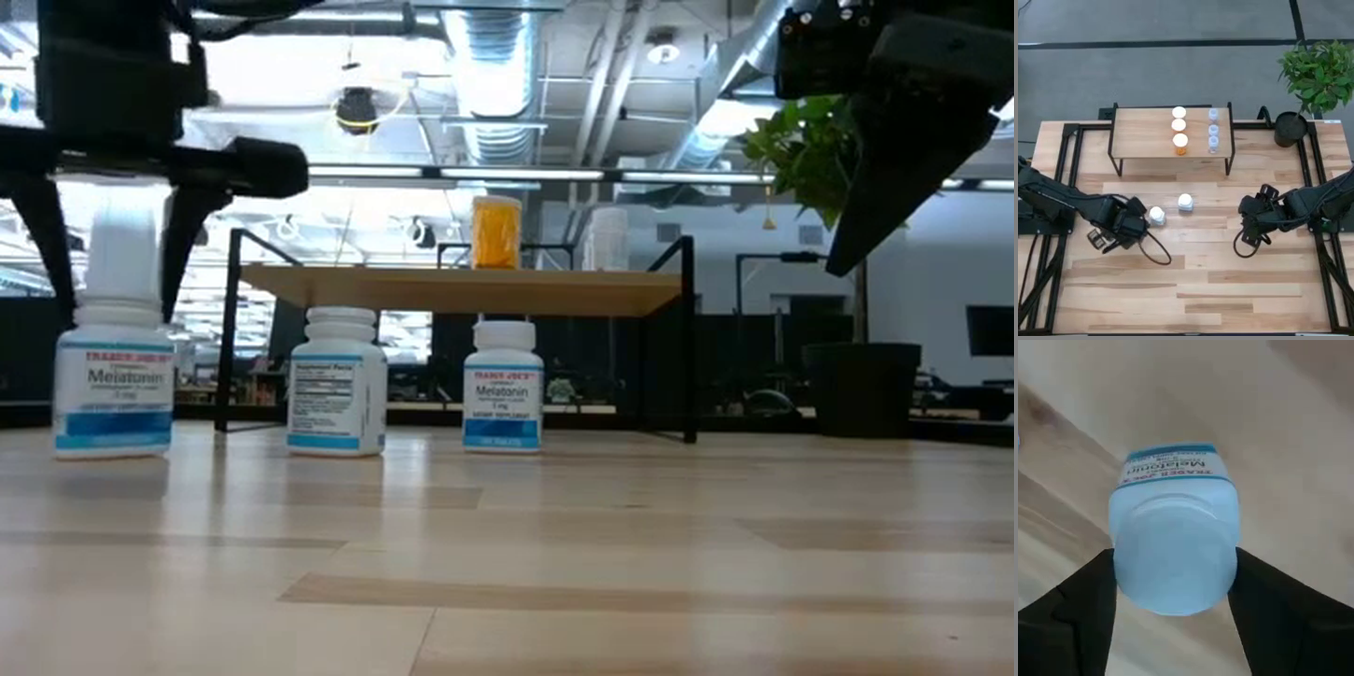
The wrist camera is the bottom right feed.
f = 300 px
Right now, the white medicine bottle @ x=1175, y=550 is 24 millimeters from the gripper tips.
